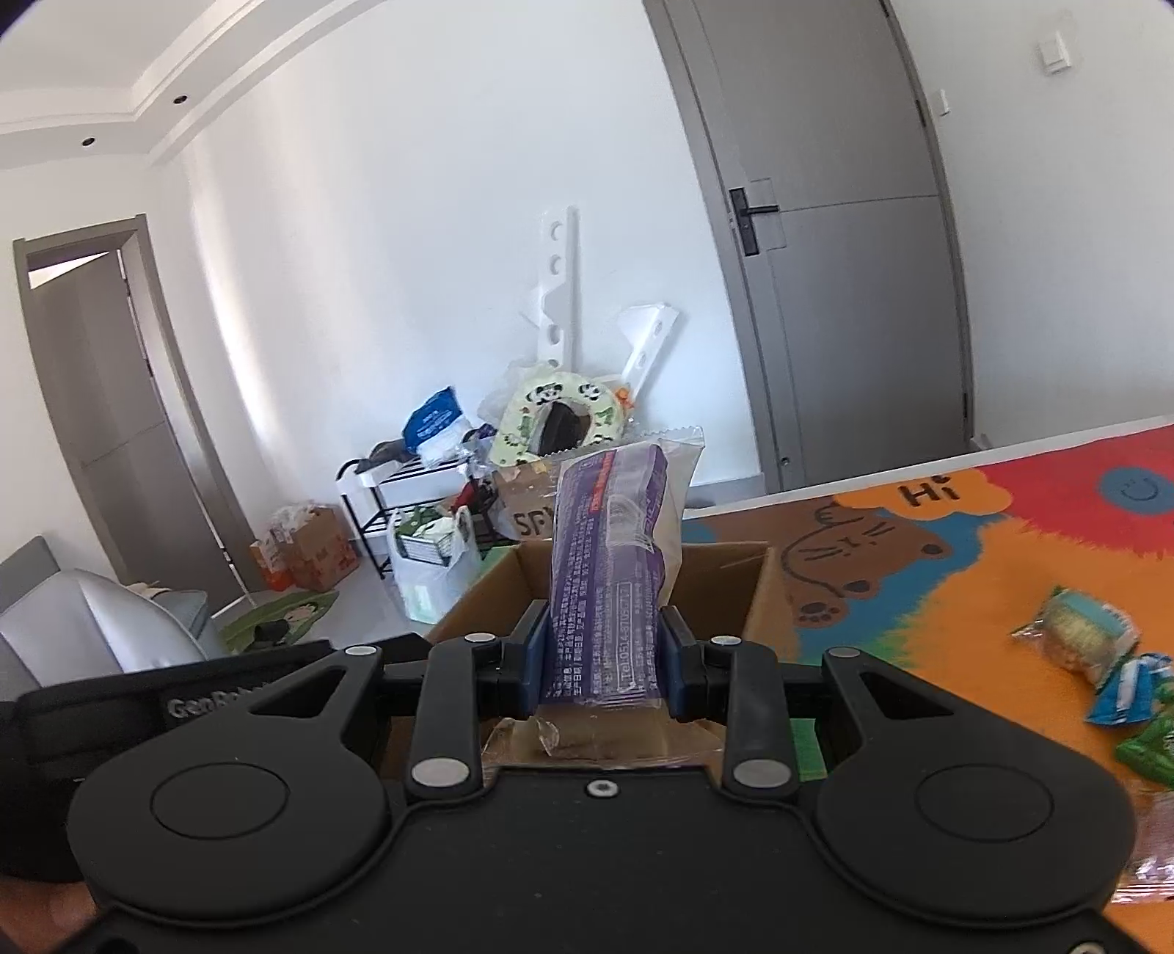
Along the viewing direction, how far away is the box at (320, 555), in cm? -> 212.6 cm.
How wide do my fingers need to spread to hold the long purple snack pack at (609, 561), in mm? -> 28 mm.
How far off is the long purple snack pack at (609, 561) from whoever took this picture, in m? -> 0.133 m.
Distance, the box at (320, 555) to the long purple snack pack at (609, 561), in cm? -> 235.1 cm.
